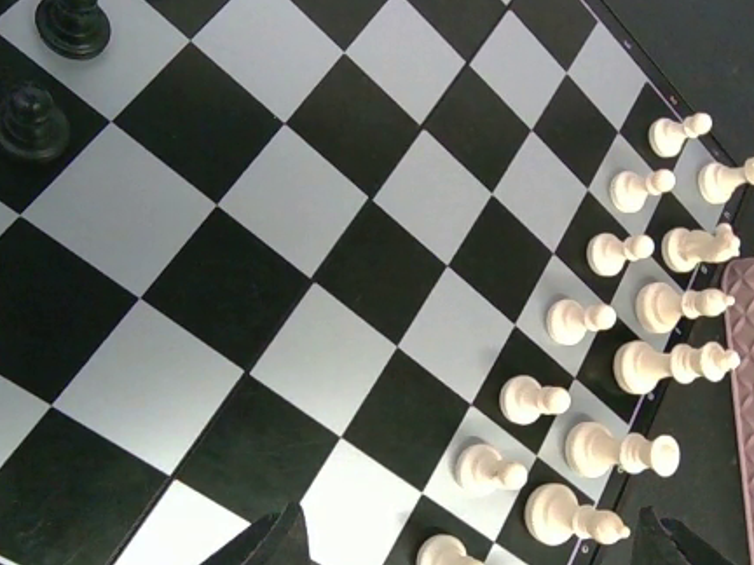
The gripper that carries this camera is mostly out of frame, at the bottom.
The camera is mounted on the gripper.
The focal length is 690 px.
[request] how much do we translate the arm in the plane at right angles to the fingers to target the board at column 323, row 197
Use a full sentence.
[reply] The horizontal and vertical correction to target the board is 4.4 cm to the left and 1.7 cm up.
